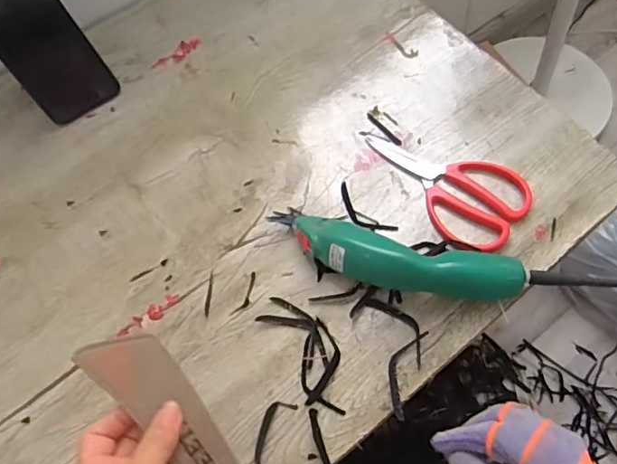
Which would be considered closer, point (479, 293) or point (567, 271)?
point (479, 293)

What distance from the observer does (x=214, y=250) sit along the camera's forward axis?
555 millimetres

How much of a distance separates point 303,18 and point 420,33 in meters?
0.149

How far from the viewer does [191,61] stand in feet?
2.264

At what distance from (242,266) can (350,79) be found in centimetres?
26.3

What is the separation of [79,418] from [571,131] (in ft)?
1.836

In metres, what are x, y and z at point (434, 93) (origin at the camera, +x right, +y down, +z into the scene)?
(0.148, -0.159, 0.605)

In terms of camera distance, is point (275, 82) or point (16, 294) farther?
point (275, 82)

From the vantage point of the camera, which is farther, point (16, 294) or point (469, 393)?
point (16, 294)

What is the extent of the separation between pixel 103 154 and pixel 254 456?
37.4 centimetres

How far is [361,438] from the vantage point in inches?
17.32

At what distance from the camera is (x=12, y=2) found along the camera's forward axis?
0.617m

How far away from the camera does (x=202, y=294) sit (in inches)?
20.99

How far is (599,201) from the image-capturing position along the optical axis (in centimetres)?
50.9

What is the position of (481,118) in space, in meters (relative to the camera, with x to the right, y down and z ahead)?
(0.196, -0.129, 0.582)

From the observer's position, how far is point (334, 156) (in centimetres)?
58.8

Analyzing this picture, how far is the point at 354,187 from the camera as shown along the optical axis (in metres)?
0.563

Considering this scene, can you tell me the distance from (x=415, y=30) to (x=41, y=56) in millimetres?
423

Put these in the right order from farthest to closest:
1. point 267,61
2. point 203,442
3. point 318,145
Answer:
1. point 267,61
2. point 318,145
3. point 203,442

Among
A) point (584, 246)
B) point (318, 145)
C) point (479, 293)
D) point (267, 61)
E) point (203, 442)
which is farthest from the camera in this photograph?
point (584, 246)

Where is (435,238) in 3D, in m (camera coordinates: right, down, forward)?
(0.129, 0.006, 0.520)

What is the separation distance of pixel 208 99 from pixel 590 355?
81.5cm

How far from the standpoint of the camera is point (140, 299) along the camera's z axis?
54.0 cm
